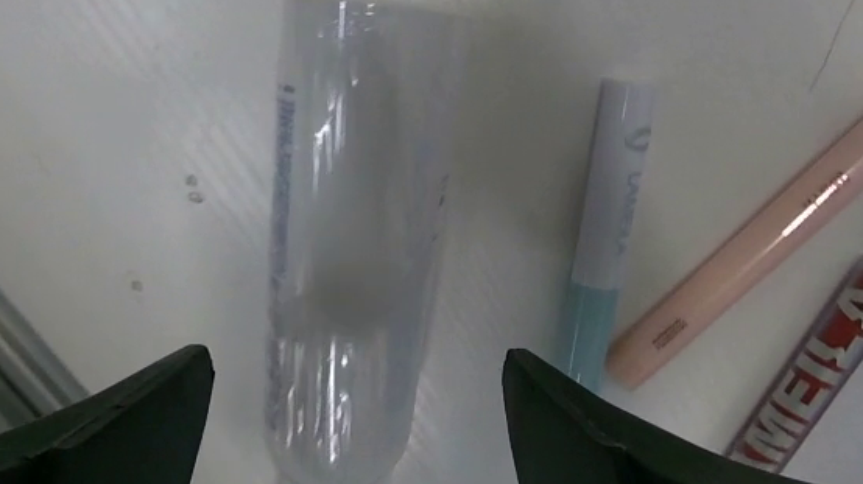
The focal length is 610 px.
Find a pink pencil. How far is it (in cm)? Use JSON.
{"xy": [829, 181], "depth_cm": 15.8}
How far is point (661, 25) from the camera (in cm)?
15.1
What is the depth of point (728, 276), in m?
0.170
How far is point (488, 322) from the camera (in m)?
0.187
